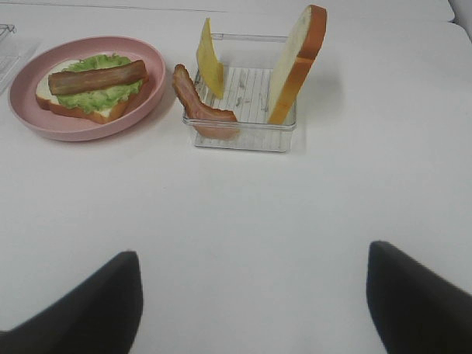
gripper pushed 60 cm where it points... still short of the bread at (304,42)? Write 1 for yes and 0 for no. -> 0
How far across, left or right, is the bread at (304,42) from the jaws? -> For the bread at (304,42): 6.7 cm to the right.
